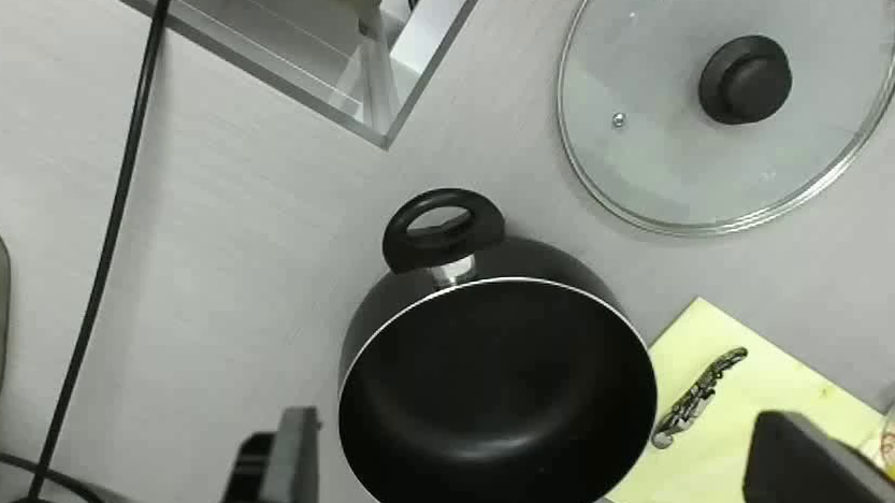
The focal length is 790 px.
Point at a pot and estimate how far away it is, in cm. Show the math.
Position in the image: (492, 400)
Endpoints: (361, 304), (625, 474)
Span in the image = sqrt((625 - 361)^2 + (474 - 304)^2) = 314 px
Physical span ≈ 25.6 cm
Depth = focal length * physical span / span in the image = 790 * 25.6 / 314 = 64.4 cm
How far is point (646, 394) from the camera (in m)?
0.604
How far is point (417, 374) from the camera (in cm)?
69.3
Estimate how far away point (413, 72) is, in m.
0.581
